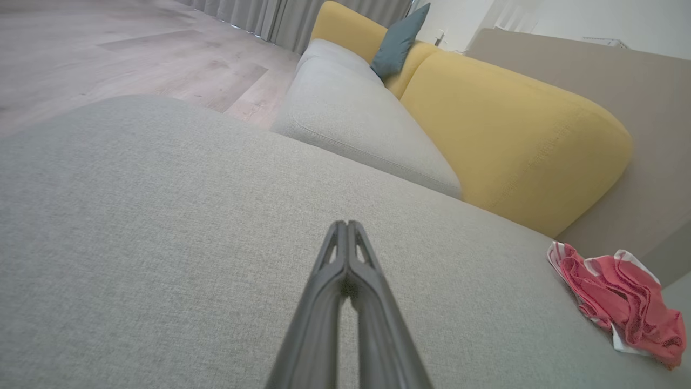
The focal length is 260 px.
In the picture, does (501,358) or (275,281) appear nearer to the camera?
(275,281)

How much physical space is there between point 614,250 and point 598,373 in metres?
0.559

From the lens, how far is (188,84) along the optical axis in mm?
1324

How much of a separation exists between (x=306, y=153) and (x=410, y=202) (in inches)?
7.20

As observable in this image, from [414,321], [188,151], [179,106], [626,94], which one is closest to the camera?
[414,321]

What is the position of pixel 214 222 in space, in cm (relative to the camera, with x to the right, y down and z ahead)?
(-11.8, 1.4, 23.6)

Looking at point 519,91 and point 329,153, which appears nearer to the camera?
point 329,153

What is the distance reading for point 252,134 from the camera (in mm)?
405

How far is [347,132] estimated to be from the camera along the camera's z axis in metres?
0.661

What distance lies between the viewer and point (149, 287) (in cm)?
17.6

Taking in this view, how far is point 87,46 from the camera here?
1.180 m

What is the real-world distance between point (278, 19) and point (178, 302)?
376.3cm

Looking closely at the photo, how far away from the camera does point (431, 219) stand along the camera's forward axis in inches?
15.77

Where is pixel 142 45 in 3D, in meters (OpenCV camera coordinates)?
(-1.177, -0.938, 1.473)

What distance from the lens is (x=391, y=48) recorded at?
1761 mm

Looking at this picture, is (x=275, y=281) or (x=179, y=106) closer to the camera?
(x=275, y=281)

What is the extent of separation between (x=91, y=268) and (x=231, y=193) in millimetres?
128

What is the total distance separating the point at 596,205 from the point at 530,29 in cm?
143.6

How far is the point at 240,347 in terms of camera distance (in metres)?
0.173

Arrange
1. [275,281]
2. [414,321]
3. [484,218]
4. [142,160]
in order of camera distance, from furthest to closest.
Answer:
[484,218], [142,160], [414,321], [275,281]

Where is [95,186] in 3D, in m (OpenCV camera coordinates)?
(-0.215, -0.017, 0.219)

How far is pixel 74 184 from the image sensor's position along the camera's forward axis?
213 millimetres

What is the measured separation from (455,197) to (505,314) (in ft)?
1.681
